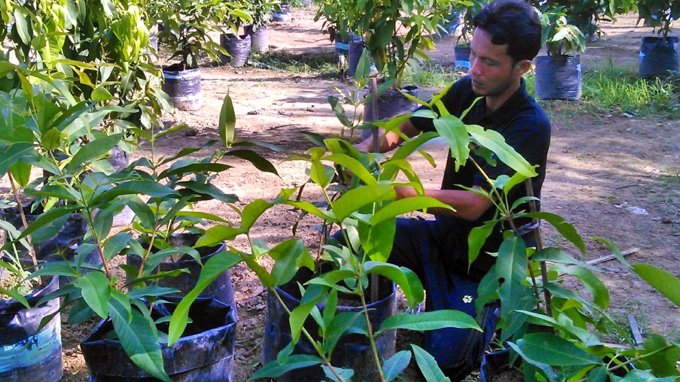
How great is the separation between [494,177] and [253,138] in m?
3.33

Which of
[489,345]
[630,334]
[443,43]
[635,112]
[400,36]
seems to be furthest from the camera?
[443,43]

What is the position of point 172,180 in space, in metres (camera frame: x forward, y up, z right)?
(1.71, 0.03, -0.41)

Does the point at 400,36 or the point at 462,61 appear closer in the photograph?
the point at 400,36

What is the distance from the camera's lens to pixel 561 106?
654cm

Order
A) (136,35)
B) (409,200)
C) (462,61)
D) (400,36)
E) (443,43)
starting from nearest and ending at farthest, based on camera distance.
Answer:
(409,200) → (136,35) → (400,36) → (462,61) → (443,43)

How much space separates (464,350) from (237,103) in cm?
472

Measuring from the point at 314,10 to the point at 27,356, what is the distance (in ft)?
43.3

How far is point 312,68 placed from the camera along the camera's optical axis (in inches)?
333

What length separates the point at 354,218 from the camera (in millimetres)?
1117

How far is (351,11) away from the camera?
514cm

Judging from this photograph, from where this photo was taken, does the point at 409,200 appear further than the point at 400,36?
No

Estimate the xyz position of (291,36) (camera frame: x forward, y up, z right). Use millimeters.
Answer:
(11205, 2475, -784)

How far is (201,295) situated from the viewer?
7.92 feet

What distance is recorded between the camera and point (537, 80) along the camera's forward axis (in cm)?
679

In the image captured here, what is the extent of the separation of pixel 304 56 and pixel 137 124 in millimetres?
5401

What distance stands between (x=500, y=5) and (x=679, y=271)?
1.76 metres

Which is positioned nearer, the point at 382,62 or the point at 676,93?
the point at 382,62

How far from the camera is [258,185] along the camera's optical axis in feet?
14.6

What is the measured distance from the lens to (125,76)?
3.65m

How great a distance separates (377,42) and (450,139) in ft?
13.7

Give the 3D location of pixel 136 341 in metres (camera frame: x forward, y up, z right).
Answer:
(1.28, -0.27, -0.37)

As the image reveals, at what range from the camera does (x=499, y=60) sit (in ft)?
7.75
